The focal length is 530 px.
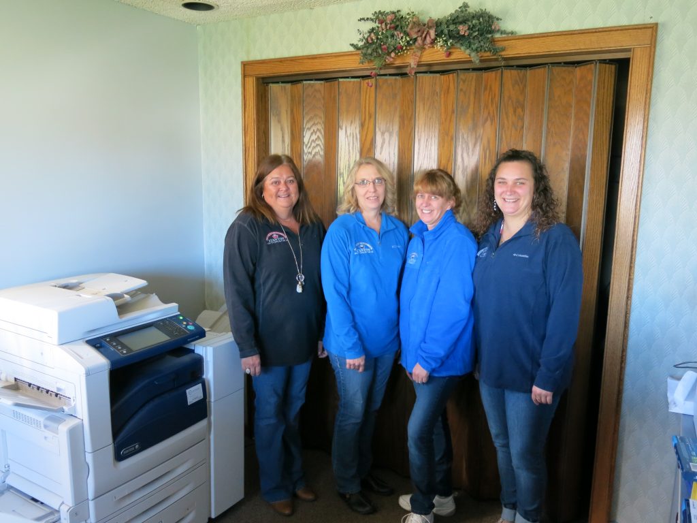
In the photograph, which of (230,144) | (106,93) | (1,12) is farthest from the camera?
(230,144)

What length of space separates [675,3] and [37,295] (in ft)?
7.88

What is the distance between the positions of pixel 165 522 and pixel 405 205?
1612mm

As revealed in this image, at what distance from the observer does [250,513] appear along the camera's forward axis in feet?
7.43

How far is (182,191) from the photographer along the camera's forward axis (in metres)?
2.68

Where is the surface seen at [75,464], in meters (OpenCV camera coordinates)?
(-0.85, 0.63, 1.64)

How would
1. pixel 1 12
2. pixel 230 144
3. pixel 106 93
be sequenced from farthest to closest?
pixel 230 144
pixel 106 93
pixel 1 12

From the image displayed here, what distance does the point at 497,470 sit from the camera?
7.75ft

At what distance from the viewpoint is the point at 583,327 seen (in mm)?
2156

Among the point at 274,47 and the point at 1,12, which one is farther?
the point at 274,47

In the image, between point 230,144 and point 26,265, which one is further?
point 230,144

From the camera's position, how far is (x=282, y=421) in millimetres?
2225

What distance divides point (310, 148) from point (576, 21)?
124 cm

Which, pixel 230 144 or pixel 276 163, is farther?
pixel 230 144

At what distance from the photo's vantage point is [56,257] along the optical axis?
214cm

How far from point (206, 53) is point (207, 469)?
198 cm

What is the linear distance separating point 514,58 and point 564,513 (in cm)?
191

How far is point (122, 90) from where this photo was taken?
2320mm

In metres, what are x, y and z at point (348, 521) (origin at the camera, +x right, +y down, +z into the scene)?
(0.00, 1.10, 2.23)

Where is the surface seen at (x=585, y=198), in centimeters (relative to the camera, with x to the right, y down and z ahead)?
(94, -25, 209)

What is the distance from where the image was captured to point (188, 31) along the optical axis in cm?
262

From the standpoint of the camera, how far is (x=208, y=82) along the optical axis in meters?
2.69

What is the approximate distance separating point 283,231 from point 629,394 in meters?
1.49
